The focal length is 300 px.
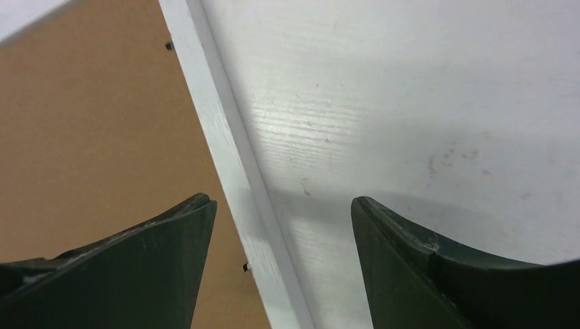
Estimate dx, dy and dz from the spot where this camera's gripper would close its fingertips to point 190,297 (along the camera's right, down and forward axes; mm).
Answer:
(-35, 34, -34)

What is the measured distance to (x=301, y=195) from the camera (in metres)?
0.20

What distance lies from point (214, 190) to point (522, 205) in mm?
191

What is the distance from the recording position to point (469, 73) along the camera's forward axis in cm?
17.6

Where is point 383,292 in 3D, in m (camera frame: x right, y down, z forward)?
(0.034, 0.045, 0.103)

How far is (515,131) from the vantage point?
172 mm

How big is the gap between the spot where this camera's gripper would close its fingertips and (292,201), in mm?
55

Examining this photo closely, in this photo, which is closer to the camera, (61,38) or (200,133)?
(200,133)

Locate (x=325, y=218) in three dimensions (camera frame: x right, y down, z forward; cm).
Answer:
(2.6, 3.6, 19.9)

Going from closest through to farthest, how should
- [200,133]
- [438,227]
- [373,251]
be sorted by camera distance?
[373,251], [438,227], [200,133]

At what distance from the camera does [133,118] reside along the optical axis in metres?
0.21

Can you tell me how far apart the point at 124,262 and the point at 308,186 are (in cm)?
14.1

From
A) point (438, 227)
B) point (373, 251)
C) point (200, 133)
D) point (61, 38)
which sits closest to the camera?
point (373, 251)

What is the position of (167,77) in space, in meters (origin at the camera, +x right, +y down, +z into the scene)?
(-0.085, -0.061, 0.209)

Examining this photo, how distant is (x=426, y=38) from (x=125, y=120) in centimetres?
20.9

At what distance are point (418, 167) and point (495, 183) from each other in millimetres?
45

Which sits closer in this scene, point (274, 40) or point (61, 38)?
point (274, 40)

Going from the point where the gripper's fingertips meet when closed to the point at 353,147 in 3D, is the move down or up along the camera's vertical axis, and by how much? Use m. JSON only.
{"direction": "up", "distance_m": 0.029}

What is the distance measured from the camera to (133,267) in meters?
0.07

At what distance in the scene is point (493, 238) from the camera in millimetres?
178

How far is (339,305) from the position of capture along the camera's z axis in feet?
0.66

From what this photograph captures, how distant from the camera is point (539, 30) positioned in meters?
0.17

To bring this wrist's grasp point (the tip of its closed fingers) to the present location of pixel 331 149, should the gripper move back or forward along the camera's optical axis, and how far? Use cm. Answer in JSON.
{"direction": "forward", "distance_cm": 4.7}

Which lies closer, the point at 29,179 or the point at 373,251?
the point at 373,251

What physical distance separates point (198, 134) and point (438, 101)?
0.514ft

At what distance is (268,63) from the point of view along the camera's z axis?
202 millimetres

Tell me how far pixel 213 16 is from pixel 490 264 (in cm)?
21.5
